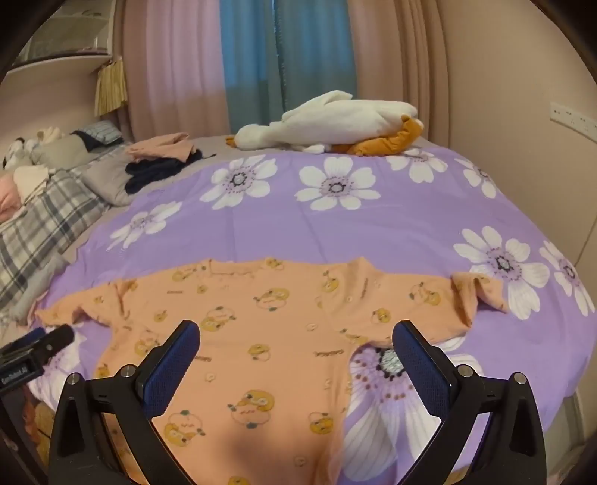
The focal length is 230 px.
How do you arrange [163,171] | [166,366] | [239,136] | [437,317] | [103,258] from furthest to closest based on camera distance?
[239,136]
[163,171]
[103,258]
[437,317]
[166,366]

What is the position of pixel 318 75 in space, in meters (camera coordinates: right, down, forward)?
(0.126, -1.092, 1.075)

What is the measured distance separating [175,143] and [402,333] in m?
0.96

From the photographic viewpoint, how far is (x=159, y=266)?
0.41 m

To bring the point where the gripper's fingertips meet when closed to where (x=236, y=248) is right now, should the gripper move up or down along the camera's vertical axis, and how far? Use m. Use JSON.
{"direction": "up", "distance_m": 0.052}

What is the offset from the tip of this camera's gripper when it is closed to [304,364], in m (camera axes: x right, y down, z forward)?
(0.006, 0.081, 0.102)

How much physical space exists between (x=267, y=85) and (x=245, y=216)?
3.676ft

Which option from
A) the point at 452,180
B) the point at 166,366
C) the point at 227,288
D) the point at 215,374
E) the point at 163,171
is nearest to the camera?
the point at 166,366

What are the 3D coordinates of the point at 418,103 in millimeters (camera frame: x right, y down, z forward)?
(788, -996, 1105)

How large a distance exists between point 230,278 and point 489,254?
1.625 ft

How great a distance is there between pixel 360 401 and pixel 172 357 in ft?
0.63

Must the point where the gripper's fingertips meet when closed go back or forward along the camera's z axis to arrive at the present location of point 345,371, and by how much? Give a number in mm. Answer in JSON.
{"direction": "forward", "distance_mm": 79}

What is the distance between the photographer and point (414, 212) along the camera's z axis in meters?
0.49

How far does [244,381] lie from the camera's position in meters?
0.22

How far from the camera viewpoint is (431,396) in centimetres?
6.4

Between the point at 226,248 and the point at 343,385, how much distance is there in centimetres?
33.2

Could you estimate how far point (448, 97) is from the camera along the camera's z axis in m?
1.03

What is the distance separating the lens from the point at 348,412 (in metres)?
0.18

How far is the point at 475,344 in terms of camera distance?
215mm

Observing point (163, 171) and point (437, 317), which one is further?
point (163, 171)

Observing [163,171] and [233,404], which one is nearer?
[233,404]

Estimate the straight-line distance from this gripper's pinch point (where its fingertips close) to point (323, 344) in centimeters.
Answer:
13.8

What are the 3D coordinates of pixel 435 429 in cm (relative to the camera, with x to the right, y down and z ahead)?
(13.7, 17.2, 15.0)

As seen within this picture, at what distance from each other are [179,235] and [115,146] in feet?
3.77

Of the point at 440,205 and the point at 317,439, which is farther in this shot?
the point at 440,205

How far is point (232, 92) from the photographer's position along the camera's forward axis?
1150mm

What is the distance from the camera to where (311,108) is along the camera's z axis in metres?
0.65
